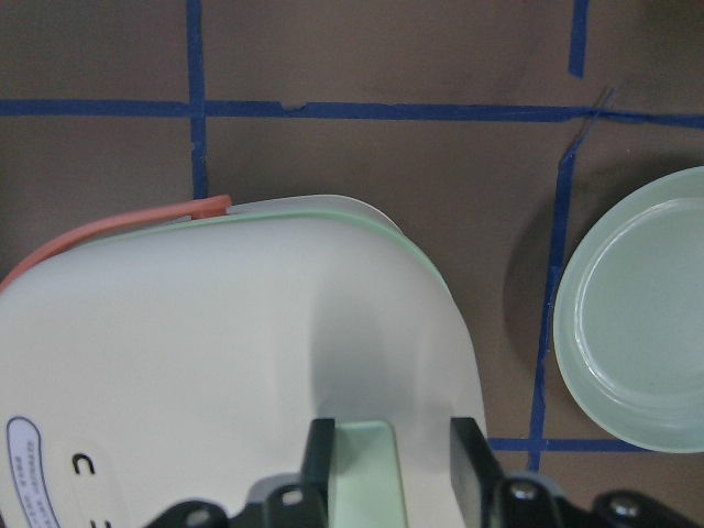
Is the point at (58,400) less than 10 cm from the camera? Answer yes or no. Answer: No.
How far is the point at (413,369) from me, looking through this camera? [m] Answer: 0.175 m.
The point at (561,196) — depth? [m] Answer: 0.342 m.
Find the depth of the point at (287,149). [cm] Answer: 33.6 cm.
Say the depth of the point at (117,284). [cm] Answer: 17.1 cm.
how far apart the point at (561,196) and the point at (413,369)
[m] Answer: 0.220 m.
